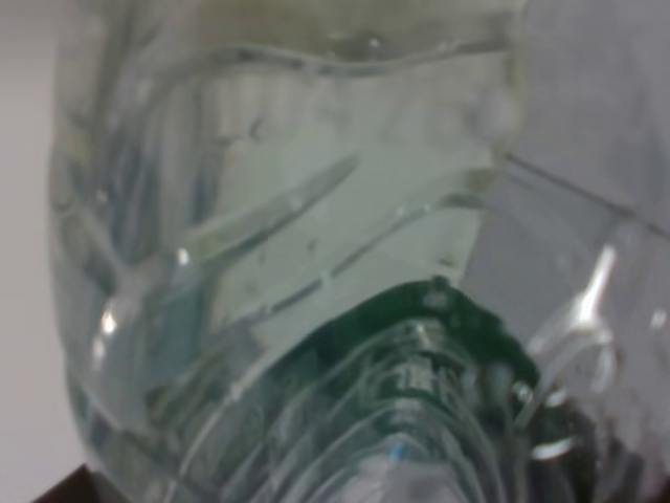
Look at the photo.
1. Give the depth of the spot at (x=18, y=335) relative to the camera.
A. 21 cm
B. 13 cm
C. 34 cm
D. 55 cm
A.
2. Where along the depth axis is the spot at (x=19, y=323), counting from the camera?
A. 31 cm
B. 21 cm
B.
